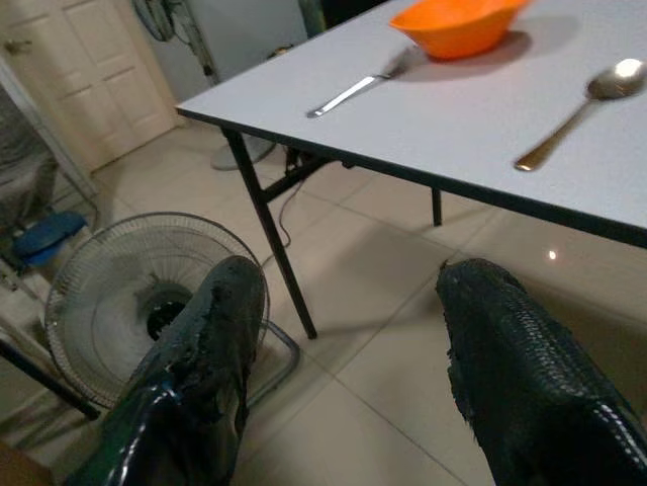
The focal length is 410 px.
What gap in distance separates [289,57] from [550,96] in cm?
52.5

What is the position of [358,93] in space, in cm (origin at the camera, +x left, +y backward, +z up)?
(-4.3, -51.2, 18.1)

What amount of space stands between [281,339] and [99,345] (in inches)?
16.90

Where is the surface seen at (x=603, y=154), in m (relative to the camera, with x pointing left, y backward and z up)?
(-0.199, -0.291, 0.060)

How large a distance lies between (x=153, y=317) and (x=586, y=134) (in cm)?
75.8

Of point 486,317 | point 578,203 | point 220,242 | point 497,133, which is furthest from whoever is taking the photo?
point 220,242

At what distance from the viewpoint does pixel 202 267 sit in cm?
85.2

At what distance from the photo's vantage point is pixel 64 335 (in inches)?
30.32

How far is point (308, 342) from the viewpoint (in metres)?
1.048

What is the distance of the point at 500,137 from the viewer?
1.133 feet

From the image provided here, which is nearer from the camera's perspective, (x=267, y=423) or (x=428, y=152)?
(x=428, y=152)

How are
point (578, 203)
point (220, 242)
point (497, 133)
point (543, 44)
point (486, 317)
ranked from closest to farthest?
1. point (486, 317)
2. point (578, 203)
3. point (497, 133)
4. point (543, 44)
5. point (220, 242)

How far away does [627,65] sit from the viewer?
1.111ft

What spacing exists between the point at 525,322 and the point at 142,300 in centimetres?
85.3

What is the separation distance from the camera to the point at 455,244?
1137 millimetres

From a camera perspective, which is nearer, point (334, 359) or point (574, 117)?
point (574, 117)

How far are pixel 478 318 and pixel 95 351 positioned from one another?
2.854 ft

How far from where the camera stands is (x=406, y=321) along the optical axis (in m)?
1.000

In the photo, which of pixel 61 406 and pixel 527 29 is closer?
pixel 527 29

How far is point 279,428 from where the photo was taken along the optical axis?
91.0cm

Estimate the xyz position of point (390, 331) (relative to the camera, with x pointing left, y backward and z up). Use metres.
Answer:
(-0.162, -0.994, -0.225)

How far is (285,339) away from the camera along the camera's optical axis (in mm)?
1058

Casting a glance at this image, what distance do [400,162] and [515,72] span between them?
7.40 inches
